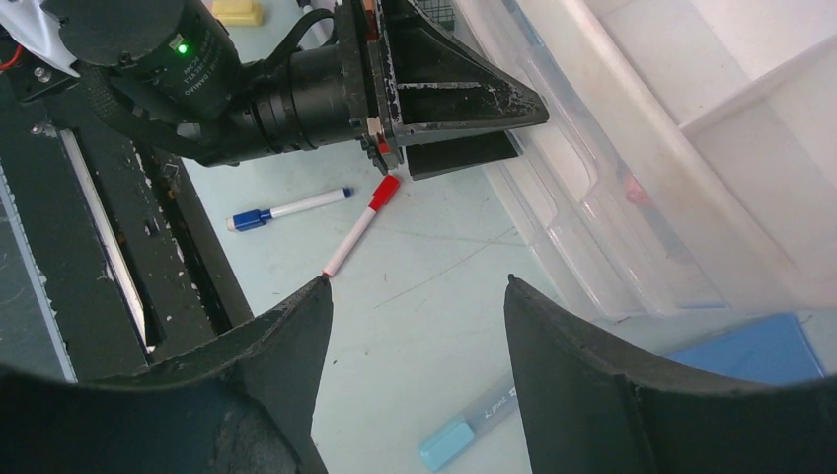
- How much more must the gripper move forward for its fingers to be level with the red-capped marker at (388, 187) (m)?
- 0.185 meters
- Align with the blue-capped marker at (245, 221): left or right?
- Left
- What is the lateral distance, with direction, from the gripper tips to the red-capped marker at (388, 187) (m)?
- Left 0.027 meters
